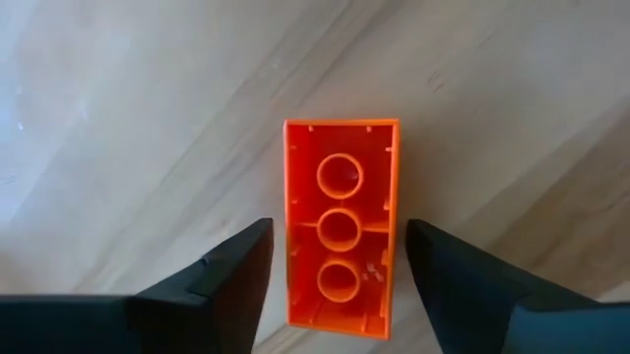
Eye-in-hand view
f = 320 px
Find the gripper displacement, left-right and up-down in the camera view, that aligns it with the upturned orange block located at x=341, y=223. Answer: Left: 0.3 cm, then up: 1.0 cm
